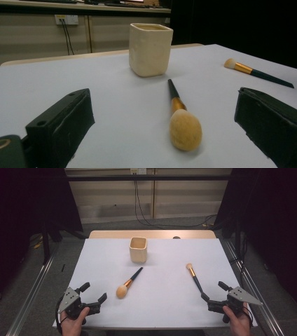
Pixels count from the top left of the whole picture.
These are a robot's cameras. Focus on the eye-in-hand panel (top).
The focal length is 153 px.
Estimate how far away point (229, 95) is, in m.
0.321
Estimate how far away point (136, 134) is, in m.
0.209
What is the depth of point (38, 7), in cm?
92.6
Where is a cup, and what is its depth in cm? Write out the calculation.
Pixel: (150, 49)
Edges: (129, 49), (170, 51)
Size in pixels = sqrt((170 - 129)**2 + (51 - 49)**2) = 41 px
Real size ~ 9.3 cm
Distance from the camera = focal length * real size / size in pixels = 153 * 9.3 / 41 = 34.7 cm
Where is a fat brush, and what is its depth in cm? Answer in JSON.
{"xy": [181, 121], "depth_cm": 18.5}
